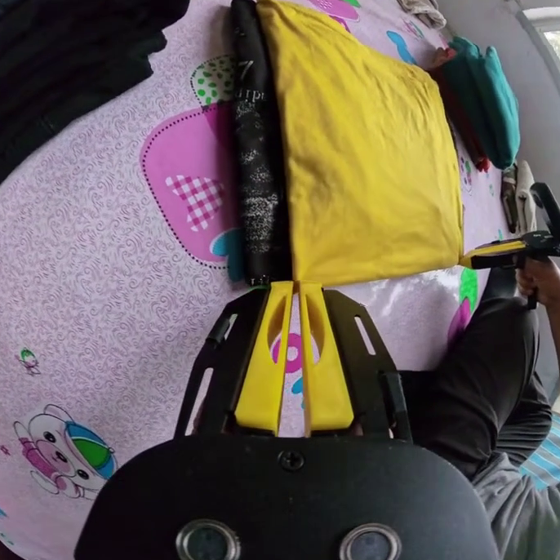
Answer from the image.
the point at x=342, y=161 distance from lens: 8.1in
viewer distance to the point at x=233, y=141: 7.7in
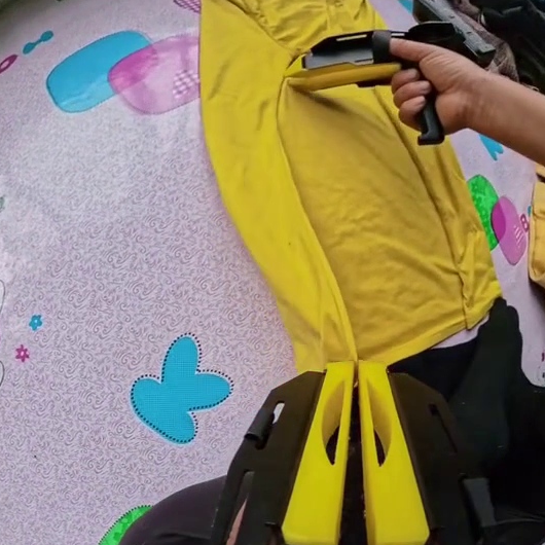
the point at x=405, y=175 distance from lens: 16.1in
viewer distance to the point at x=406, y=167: 16.3in
